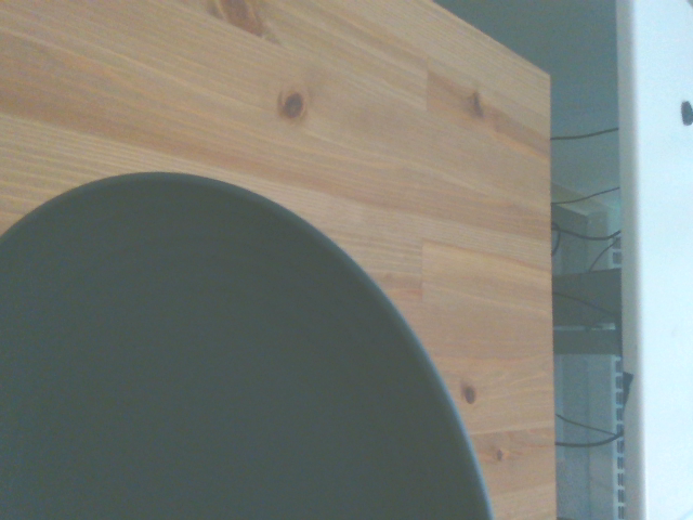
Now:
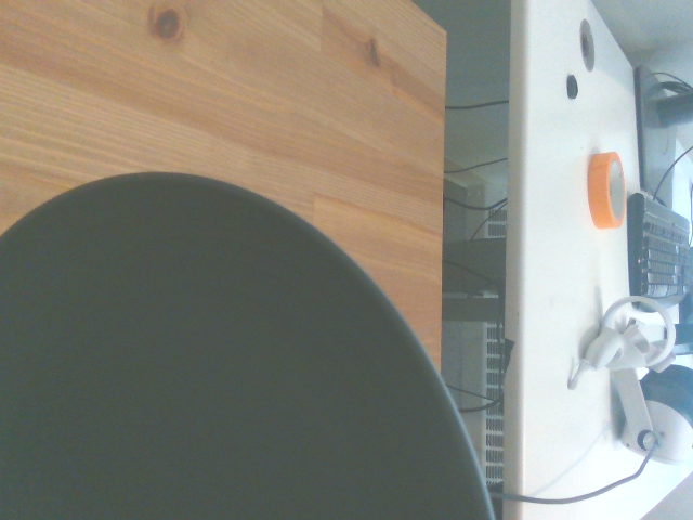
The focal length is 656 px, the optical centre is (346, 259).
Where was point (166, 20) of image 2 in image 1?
[292, 102]
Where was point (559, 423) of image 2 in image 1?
[686, 458]
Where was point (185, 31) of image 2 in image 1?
[307, 109]
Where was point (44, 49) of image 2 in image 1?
[198, 139]
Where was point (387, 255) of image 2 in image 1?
[494, 292]
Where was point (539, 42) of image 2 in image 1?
[649, 73]
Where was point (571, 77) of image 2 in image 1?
[685, 103]
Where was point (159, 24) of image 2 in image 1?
[287, 106]
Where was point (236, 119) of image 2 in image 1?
[351, 179]
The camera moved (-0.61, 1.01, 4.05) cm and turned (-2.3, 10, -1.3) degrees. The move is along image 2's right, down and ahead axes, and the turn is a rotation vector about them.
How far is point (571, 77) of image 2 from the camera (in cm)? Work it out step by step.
In image 1: (685, 103)
Lens distortion: small
Corrected for the turn = (685, 103) rotated by (2.3, -10, 1.3) degrees = (557, 93)
Parallax in y = 93 - 77 = 16 px
Pixels from centre = 93 - 259 = -166 px
Depth = (focal length * move down - pixels from centre * move ahead) / parallax = (656 * 1.01 - (-166) * 4.05) / 16 = (662.56 - (-672.3)) / 16 = 1334.86 / 16 = 83.4 cm
